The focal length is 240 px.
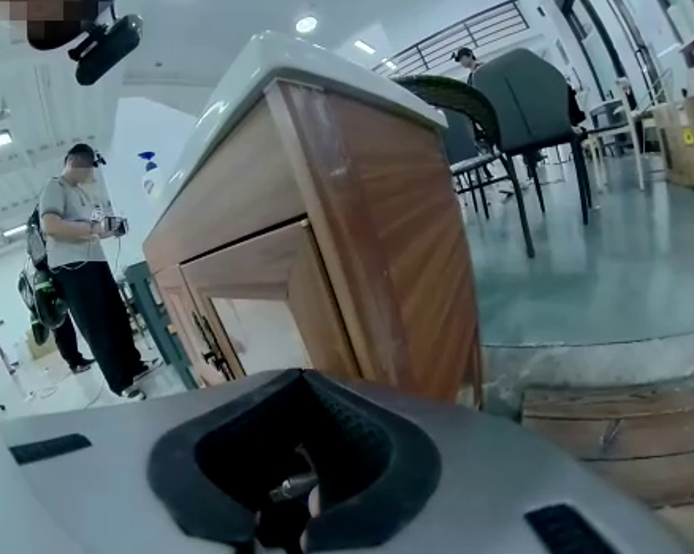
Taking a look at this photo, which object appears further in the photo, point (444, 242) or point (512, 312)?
point (512, 312)

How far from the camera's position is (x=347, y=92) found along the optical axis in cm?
13.5

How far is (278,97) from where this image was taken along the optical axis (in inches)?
3.83

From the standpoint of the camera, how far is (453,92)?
49.0 cm

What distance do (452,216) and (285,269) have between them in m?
0.283

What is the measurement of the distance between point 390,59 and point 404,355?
21.476 feet

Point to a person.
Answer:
(89,271)

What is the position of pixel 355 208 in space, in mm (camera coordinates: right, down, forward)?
(5, -39, 133)

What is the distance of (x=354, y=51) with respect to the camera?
170.60 inches

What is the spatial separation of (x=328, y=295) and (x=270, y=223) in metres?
0.057

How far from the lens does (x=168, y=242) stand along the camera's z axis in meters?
0.284

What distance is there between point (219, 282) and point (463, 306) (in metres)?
0.324

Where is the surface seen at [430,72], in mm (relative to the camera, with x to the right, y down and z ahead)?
(1995, -4379, 4133)

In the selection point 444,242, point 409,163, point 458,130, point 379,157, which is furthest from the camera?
point 458,130

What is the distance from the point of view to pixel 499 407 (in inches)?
20.62

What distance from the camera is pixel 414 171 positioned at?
0.222 metres

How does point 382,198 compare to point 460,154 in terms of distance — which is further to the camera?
point 460,154

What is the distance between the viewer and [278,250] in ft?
0.466
